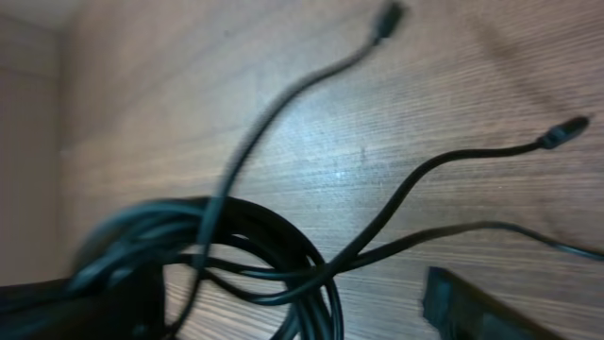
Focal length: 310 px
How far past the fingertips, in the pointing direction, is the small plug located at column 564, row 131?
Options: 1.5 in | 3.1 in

3.1 in

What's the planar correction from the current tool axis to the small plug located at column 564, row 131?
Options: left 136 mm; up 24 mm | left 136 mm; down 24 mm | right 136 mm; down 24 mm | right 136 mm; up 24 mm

right 136 mm; up 24 mm

